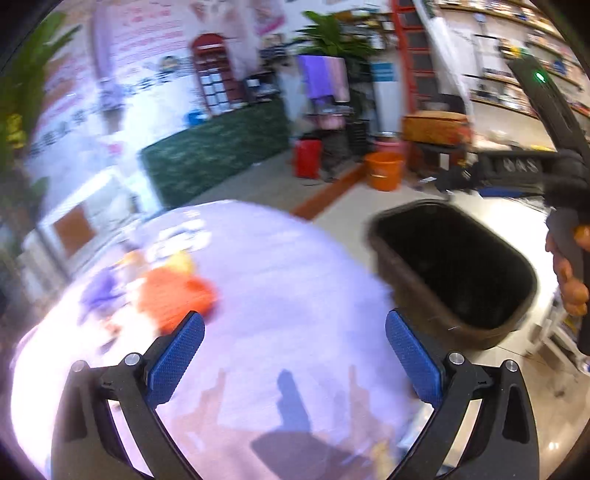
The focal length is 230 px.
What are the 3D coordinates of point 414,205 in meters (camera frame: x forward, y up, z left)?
(0.401, 0.084, -0.234)

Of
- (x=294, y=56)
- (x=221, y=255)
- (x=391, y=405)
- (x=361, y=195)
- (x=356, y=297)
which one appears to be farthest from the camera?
(x=294, y=56)

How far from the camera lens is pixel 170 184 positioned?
2083mm

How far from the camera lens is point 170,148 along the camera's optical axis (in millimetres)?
1953

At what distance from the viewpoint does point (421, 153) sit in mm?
1773

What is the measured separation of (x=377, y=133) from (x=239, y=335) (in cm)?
230.9

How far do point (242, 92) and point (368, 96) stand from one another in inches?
67.10

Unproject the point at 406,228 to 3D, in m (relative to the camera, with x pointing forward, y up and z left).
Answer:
(0.420, 0.040, -0.224)

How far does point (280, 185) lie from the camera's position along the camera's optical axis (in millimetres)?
1915

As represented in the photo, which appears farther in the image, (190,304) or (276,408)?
(190,304)

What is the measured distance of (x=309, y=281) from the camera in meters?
0.24

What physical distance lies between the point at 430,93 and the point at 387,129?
29.08 inches

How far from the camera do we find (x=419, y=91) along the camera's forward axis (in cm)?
142.9

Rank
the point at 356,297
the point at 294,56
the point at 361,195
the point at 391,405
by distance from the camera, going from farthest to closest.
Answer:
the point at 294,56 > the point at 361,195 > the point at 356,297 > the point at 391,405

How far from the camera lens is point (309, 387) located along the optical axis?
0.15 m

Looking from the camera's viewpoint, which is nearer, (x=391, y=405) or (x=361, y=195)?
(x=391, y=405)

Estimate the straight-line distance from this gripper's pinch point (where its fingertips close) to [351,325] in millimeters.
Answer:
94

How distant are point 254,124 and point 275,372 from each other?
2910mm

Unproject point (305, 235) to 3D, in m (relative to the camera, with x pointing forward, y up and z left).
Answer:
(0.318, 0.018, -0.012)

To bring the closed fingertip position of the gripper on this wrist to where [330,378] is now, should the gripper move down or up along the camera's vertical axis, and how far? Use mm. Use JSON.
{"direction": "down", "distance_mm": 69}

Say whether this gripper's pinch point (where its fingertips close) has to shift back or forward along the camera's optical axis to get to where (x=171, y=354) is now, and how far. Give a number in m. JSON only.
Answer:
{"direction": "back", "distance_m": 0.053}

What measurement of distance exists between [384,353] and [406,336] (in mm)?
106

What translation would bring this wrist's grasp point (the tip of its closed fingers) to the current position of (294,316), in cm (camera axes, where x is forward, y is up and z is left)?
(7.7, -2.9, 0.2)

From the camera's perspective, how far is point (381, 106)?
1953mm

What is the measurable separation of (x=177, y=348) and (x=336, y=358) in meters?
0.13

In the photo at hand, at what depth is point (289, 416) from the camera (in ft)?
0.44
